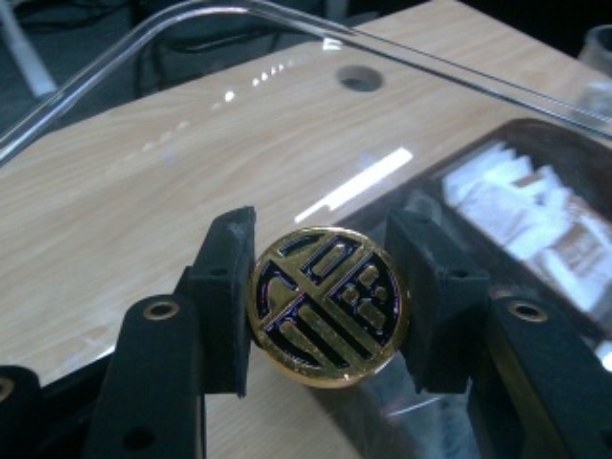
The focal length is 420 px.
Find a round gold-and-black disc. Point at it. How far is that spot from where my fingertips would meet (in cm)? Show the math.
Where the fingertips would meet: pixel (318, 253), depth ≈ 11.2 cm
Round gold-and-black disc: pixel (327, 308), depth ≈ 9.0 cm
Forward = object depth − fingertip depth = 9.0 − 11.2 = -2.2 cm
Right of the fingertips ≈ 0.0 cm
Down from the fingertips ≈ 1.1 cm
Total distance = √(forward² + right² + down²) = √((-2.2)² + 0.0² + 1.1²) = 2.5 cm
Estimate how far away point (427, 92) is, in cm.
41.5
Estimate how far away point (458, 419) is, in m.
0.181
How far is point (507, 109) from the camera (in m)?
0.405
